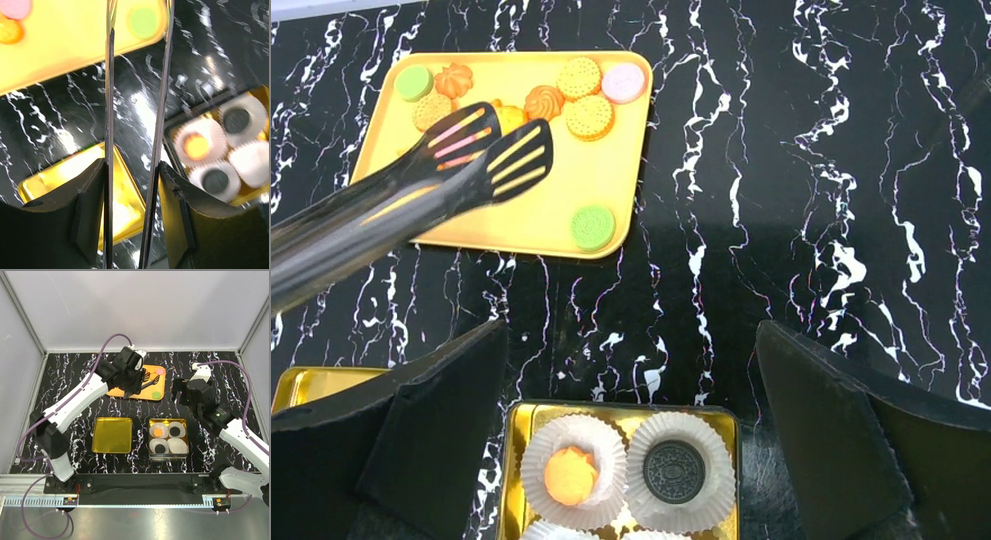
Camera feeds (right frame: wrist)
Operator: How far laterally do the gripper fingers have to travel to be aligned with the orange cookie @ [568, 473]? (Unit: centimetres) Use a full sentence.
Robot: Measured sideways from the fingers, the position of the orange cookie @ [568, 473] is 5.0 cm to the left.
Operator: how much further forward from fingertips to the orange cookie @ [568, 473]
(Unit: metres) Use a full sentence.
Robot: The fingertips would come level with the orange cookie @ [568, 473] after a forward move of 0.020 m.
